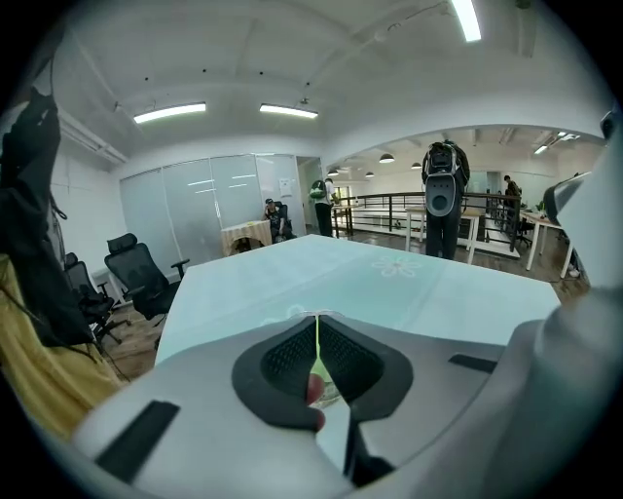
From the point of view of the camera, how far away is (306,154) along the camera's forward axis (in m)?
3.650

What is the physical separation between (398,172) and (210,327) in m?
5.261

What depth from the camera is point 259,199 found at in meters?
3.228

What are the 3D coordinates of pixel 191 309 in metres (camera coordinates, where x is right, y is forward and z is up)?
(-0.342, 0.324, -0.172)

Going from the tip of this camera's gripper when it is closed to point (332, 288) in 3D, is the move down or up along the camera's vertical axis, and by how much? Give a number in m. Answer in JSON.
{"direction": "down", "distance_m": 0.059}

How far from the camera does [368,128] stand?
2647mm

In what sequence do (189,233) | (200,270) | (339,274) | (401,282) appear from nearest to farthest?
(401,282), (339,274), (200,270), (189,233)

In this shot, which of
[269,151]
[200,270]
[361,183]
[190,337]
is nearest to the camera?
[190,337]

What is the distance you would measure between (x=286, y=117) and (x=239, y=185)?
2.229m

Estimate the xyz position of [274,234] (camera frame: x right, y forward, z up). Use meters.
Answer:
(-0.813, 2.951, 0.284)

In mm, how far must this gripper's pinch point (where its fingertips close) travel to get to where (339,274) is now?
370

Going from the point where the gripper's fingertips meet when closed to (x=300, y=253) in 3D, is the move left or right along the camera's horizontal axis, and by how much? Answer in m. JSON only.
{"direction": "left", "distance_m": 0.071}

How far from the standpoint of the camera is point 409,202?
3.199m

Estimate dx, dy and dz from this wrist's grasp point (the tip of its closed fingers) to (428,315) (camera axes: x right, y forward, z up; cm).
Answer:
(23.1, 13.4, -8.6)

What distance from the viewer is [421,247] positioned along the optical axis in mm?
2345

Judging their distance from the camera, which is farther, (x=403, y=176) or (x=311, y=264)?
(x=403, y=176)

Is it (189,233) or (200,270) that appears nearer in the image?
(200,270)

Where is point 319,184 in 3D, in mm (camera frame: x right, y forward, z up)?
(131, 2968, 1348)

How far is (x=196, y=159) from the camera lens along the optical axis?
2285 mm

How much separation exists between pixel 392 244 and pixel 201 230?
3.914 metres

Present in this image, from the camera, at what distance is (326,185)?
2.950m

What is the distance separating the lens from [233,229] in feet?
7.610

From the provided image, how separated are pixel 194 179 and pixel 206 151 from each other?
2.191 ft

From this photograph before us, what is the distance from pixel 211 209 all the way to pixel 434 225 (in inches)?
148.90

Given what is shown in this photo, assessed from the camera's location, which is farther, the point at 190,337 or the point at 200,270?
the point at 200,270

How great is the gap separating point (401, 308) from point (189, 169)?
3.800 m

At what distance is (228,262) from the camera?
66.7 centimetres
